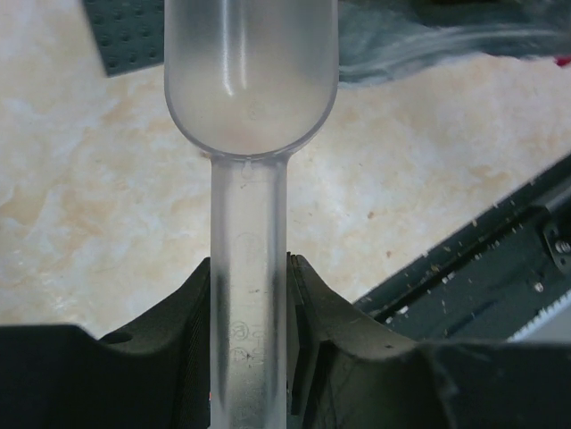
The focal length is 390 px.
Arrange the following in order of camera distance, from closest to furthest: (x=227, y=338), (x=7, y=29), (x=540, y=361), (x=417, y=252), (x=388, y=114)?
(x=540, y=361), (x=227, y=338), (x=7, y=29), (x=388, y=114), (x=417, y=252)

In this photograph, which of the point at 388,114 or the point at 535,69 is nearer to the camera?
the point at 388,114

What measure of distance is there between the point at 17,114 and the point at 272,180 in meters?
0.266

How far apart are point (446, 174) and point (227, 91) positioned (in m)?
0.350

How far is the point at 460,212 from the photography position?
429 mm

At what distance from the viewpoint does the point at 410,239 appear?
1.358ft

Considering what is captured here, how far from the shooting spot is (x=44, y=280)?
30.6 cm

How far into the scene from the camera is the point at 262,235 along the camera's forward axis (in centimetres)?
12.4

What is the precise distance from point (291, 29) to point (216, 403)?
0.118 meters

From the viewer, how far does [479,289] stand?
0.448 metres

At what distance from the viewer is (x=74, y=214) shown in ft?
1.006

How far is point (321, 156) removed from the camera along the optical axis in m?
0.368

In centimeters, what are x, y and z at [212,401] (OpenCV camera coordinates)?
(-2.2, 5.7, 11.6)

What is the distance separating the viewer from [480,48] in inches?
8.56

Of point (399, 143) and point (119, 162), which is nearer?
point (119, 162)

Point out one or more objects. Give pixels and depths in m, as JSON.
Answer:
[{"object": "scoop", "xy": [250, 85], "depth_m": 0.119}]

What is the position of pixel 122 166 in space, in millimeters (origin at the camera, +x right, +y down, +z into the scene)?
(-137, -40, 313)

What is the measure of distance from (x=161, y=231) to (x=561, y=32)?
29.8 cm
